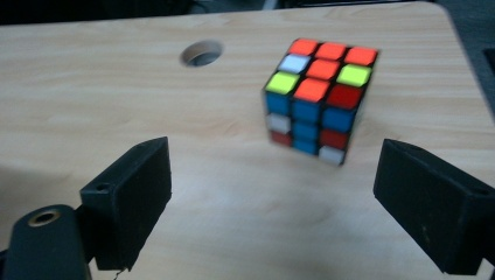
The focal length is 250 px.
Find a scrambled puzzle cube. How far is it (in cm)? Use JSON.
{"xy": [319, 82], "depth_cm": 14.8}
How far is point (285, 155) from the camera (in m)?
0.189
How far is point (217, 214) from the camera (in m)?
0.172
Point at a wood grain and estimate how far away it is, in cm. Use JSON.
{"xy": [273, 216], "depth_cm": 16.4}
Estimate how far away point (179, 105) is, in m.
0.242
